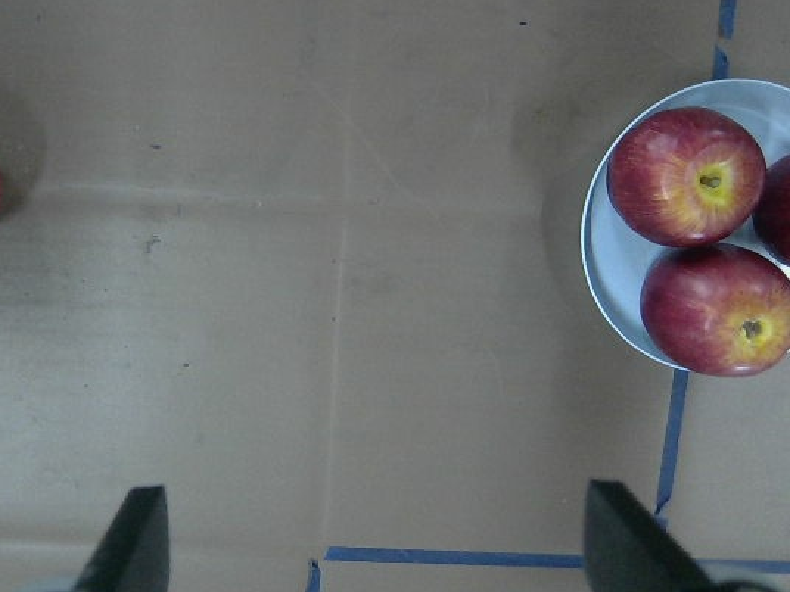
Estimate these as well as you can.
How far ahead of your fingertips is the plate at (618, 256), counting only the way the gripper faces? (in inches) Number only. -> 10.8
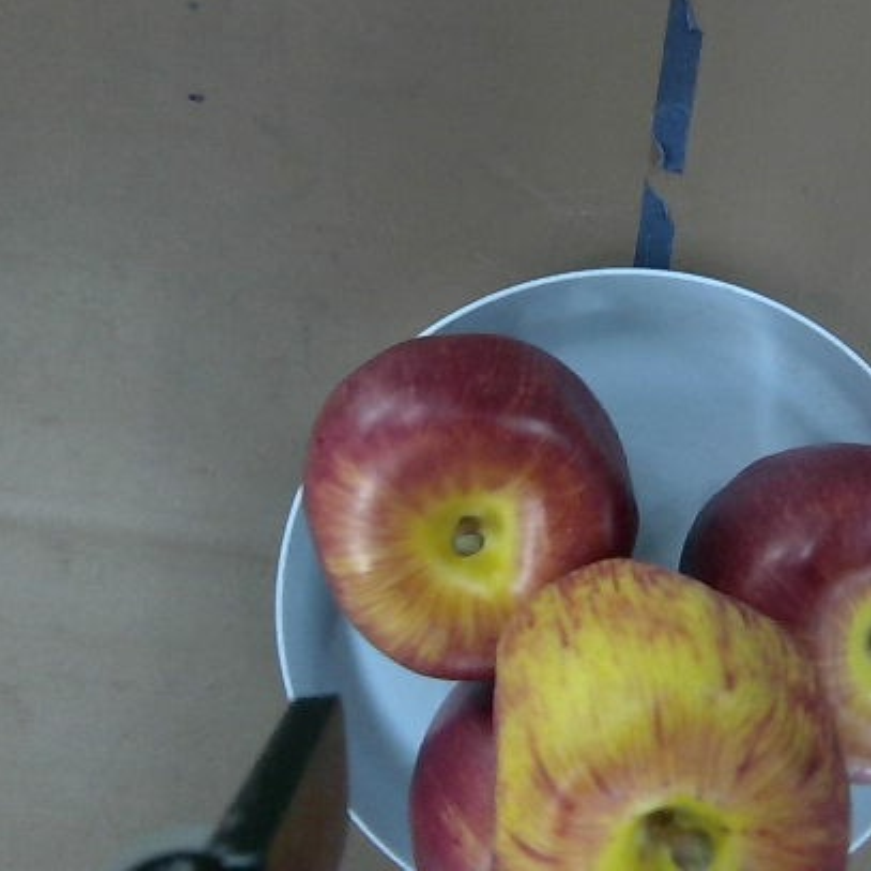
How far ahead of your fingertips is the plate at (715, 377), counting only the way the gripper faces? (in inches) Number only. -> 4.4
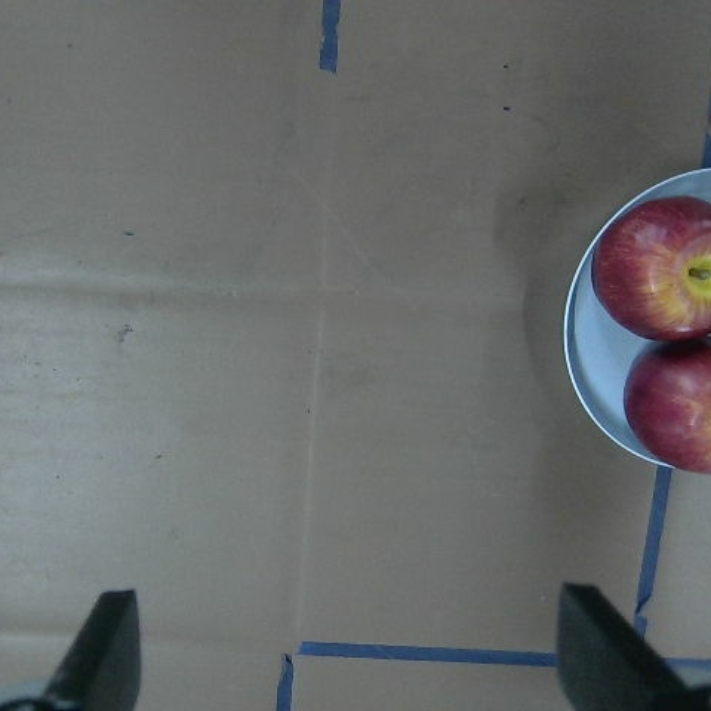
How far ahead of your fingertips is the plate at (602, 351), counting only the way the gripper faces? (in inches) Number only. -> 10.5
